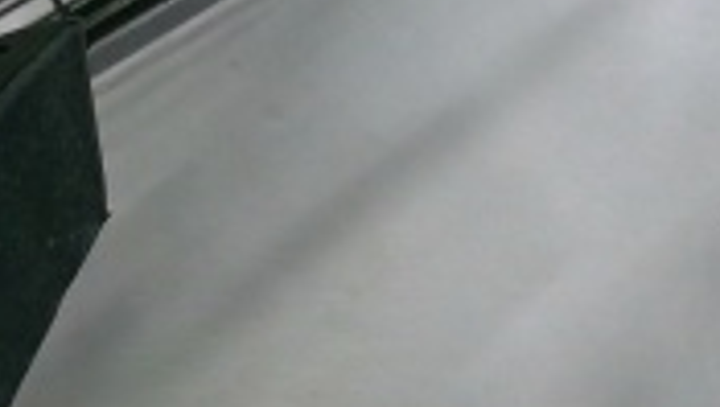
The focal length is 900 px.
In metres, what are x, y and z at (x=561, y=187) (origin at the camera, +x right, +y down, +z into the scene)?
(0.029, -0.003, 0.129)

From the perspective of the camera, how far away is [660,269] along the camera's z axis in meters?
0.13

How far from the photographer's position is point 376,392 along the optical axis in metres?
0.12

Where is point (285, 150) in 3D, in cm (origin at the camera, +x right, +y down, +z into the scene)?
(-1.1, -0.8, 12.9)

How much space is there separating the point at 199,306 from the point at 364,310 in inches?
0.88

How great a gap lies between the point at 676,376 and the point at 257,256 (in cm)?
5.9

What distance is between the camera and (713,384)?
0.12m

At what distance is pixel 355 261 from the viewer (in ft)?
0.41

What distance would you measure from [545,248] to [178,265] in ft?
0.17

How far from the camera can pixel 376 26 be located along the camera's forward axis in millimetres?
134

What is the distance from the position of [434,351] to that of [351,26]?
49 millimetres

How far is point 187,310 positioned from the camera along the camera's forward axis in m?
0.12

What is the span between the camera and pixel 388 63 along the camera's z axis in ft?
0.43

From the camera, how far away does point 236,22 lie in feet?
0.44

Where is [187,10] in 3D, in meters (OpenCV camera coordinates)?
(-0.026, -0.030, 0.134)

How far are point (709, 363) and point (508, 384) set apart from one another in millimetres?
28

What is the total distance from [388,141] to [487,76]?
0.02 m

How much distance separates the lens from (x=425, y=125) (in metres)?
0.13
